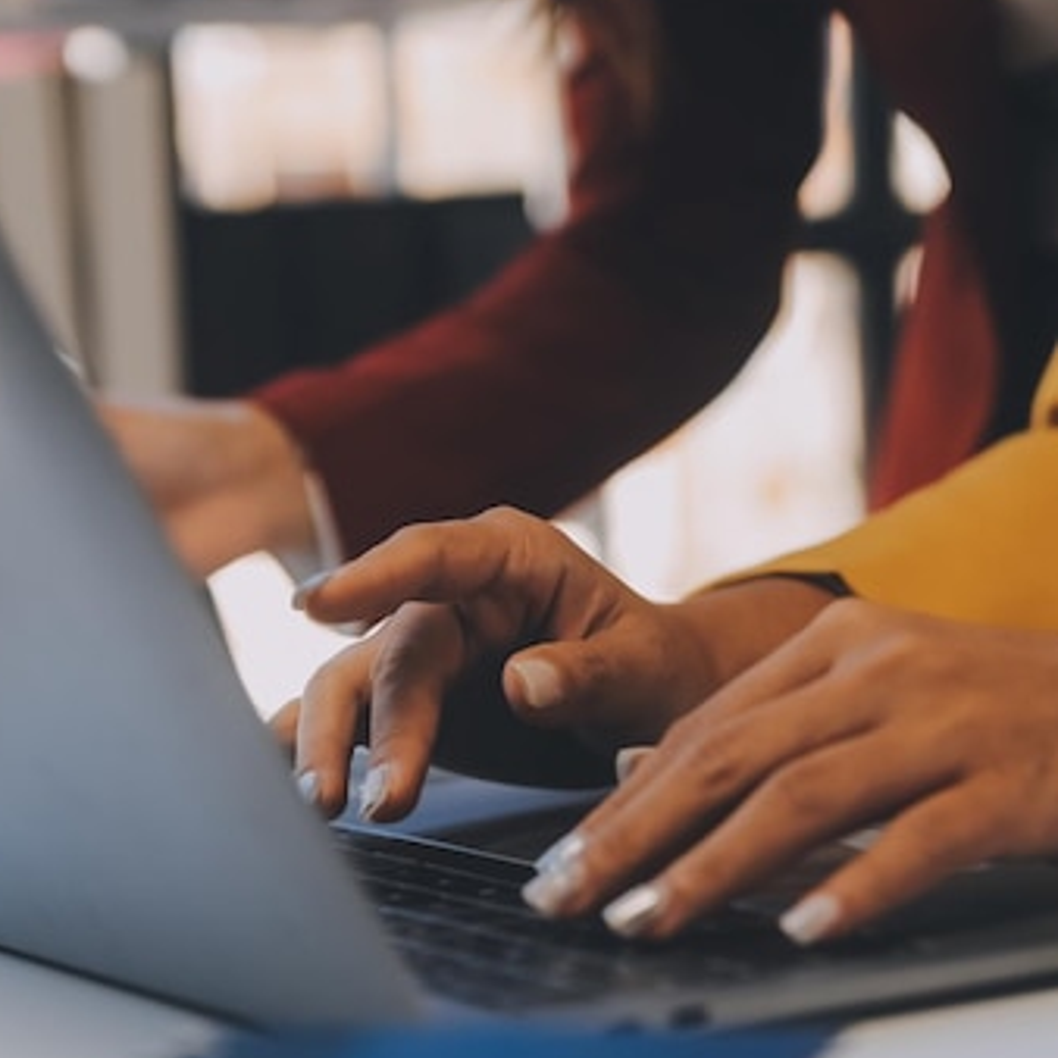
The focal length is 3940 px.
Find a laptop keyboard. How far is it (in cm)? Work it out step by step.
Position in the image: (527, 946)
Edge pixels: (370, 899), (784, 962)
Size in the image = sqrt((784 - 370)^2 + (962 - 899)^2) = 419 px
Physical size: about 10.4 cm
Distance = focal length * physical size / size in the image = 3940 * 10.4 / 419 = 97.8 cm
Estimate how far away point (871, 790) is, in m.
0.97
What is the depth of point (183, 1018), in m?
0.96
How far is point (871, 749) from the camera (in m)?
0.97
